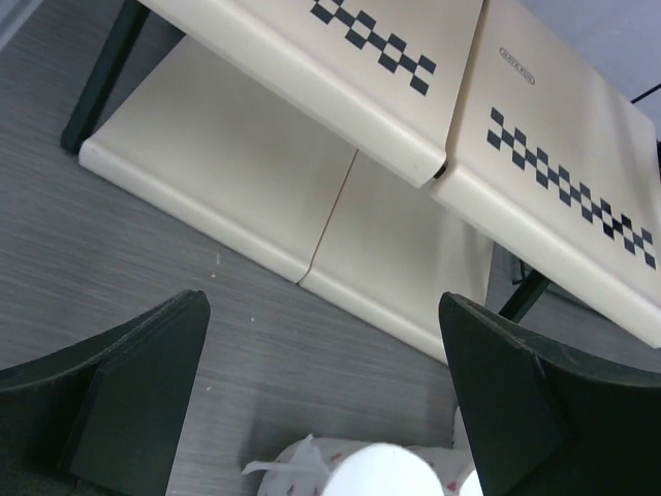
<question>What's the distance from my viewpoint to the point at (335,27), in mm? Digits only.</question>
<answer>238</answer>
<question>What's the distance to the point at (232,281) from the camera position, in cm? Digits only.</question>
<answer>39</answer>
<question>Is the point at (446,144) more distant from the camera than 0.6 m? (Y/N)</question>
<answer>N</answer>
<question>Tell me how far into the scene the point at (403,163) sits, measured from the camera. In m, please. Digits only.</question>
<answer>0.23</answer>
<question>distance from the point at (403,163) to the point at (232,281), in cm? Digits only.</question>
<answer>22</answer>
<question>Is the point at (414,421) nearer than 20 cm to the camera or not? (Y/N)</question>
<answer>N</answer>
